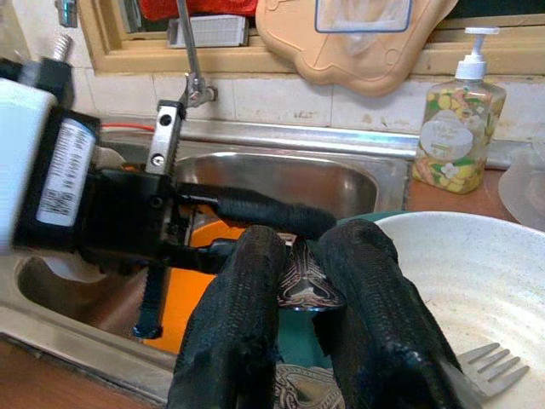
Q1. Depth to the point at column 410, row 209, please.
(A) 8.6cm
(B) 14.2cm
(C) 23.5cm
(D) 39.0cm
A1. (D)

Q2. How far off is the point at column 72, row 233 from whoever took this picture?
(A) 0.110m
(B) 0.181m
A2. (A)

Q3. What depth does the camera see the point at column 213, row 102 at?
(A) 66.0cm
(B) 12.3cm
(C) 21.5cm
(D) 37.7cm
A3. (A)

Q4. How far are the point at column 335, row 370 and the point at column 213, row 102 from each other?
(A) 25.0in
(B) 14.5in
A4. (A)

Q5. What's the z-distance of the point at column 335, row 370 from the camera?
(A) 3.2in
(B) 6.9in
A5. (A)

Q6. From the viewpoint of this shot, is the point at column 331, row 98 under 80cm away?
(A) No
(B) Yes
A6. (B)

